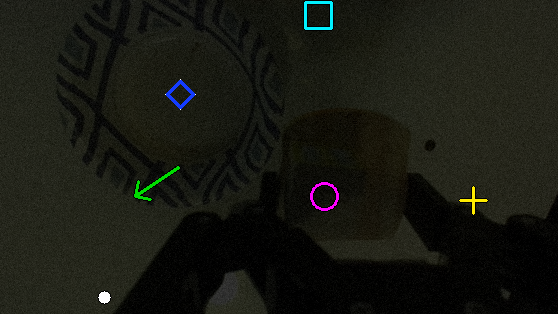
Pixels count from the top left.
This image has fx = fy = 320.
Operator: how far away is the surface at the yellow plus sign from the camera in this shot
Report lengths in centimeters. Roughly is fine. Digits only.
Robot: 29
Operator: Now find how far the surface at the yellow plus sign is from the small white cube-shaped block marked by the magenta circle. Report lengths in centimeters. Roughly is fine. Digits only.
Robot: 22
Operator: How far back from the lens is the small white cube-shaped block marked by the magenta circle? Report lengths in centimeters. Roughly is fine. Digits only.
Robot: 14
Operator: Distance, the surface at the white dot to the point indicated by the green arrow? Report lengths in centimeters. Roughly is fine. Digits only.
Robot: 13
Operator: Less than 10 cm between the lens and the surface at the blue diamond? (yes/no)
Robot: No
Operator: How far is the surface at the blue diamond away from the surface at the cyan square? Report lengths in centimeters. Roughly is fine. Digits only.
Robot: 12
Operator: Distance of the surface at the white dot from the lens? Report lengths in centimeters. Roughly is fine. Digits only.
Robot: 29
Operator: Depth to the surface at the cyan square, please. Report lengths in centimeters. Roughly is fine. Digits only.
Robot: 24
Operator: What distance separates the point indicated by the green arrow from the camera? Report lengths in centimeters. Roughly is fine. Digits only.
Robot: 23
